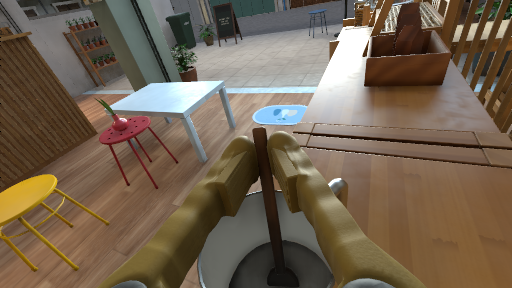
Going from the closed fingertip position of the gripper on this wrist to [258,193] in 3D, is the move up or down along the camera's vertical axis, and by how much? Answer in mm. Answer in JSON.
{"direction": "down", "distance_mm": 27}

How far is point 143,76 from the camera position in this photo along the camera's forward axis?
2604 mm

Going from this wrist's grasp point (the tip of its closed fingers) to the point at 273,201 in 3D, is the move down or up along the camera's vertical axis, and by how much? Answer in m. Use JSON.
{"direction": "down", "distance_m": 0.030}

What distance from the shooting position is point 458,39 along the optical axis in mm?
1048

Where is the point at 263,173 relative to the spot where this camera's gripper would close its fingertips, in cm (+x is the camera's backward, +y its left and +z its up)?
(0.4, 0.0, -1.2)

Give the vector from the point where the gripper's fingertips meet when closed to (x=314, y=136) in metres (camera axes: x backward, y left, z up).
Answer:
(-0.216, -0.089, 0.018)

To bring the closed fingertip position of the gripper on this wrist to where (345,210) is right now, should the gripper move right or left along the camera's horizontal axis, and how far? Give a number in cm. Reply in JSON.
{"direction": "right", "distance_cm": 2.6}

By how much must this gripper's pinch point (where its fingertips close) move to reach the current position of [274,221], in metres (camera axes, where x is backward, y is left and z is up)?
(-0.006, -0.007, -0.044)

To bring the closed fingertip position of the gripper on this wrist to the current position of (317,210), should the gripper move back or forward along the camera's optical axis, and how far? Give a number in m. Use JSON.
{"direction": "back", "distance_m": 0.057}

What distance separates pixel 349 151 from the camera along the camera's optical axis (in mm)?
310

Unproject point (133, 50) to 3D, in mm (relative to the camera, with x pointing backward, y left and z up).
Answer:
(-2465, 1374, 1049)

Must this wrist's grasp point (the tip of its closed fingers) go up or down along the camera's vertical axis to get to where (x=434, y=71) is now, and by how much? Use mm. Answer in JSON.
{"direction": "up", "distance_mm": 136}

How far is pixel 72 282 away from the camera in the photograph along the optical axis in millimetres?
1170

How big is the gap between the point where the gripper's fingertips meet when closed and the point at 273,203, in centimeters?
3.2

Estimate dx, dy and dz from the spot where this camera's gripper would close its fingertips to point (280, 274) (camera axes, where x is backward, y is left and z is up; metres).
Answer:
(-0.021, -0.013, -0.087)

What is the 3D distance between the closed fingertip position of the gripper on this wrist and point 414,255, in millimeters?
167

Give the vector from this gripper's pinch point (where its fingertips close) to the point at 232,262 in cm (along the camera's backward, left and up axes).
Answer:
(-3.5, 2.3, -8.6)

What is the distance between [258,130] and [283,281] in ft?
0.375
